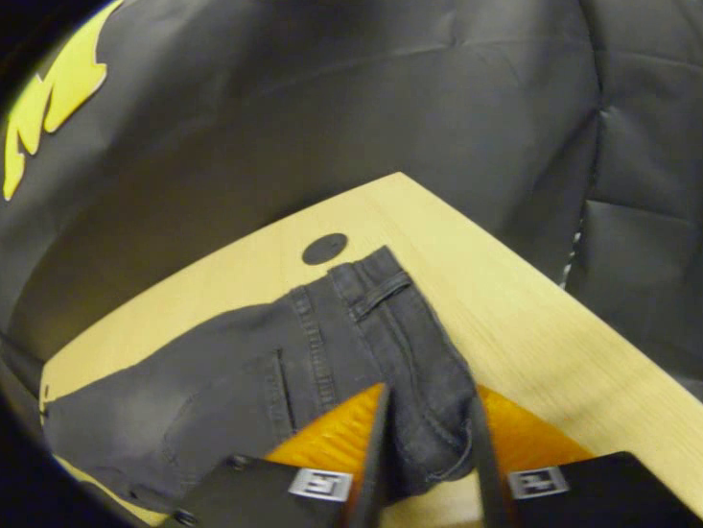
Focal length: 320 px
- How far from the camera would you say the table at (541,346) is (centimeters)? Just the number.
= 13.1
- Find the depth of the spot at (425,227). Answer in centimeters. Just the number.
= 26.1
- How far is the spot at (474,58) from me, looking through this camera (centimeters)? Just the number.
= 30.0
- please estimate depth for the spot at (417,125)
Answer in centimeters. Just the number.
= 36.3
- Which one is farther, camera-wise: the spot at (241,82) or the spot at (621,186)?
= spot at (621,186)
- Looking at this photo, what's the depth of the spot at (494,294) (centimeters)? Just the number.
= 17.1
- Can you tell how far the spot at (557,96) is from the camera (centimeters)? Just the number.
= 32.0
